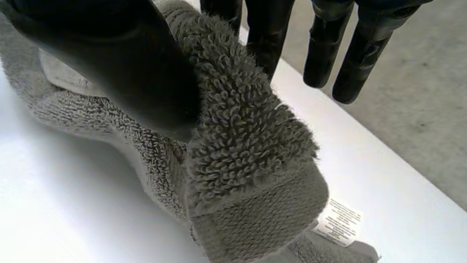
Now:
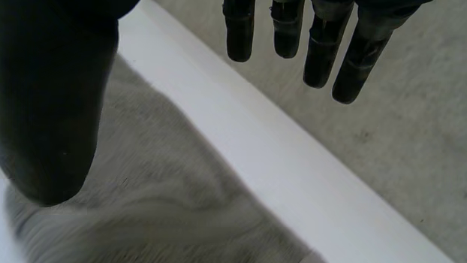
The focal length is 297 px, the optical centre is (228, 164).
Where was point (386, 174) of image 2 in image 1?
[443, 165]
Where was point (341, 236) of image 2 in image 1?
[390, 230]
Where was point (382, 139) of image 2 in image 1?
[439, 129]
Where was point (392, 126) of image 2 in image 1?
[450, 117]
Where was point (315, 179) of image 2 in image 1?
[367, 173]
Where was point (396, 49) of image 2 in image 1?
[457, 36]
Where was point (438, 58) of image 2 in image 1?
out of view
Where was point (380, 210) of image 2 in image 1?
[434, 201]
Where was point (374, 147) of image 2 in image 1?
[430, 138]
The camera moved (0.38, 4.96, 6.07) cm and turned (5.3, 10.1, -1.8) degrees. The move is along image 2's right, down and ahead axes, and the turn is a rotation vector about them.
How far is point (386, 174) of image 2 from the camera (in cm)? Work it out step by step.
Match in image 1: (443, 165)
Lens distortion: small
Corrected for the turn = (443, 165) rotated by (-5.3, -10.1, 1.8) degrees = (372, 196)
Disparity in y = 196 - 174 = 22 px
Pixels from centre = 196 - 164 = 32 px
Depth = (focal length * move down - pixels from centre * move ahead) / disparity = (297 * 4.96 - 32 * 6.07) / 22 = (1473.12 - 194.24) / 22 = 1278.88 / 22 = 58.1 cm
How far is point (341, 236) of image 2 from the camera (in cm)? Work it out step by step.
Match in image 1: (390, 230)
Lens distortion: small
Corrected for the turn = (390, 230) rotated by (-5.3, -10.1, 1.8) degrees = (328, 257)
Disparity in y = 257 - 236 = 21 px
Pixels from centre = 257 - 164 = 93 px
Depth = (focal length * move down - pixels from centre * move ahead) / disparity = (297 * 4.96 - 93 * 6.07) / 21 = (1473.12 - 564.51) / 21 = 908.61 / 21 = 43.3 cm
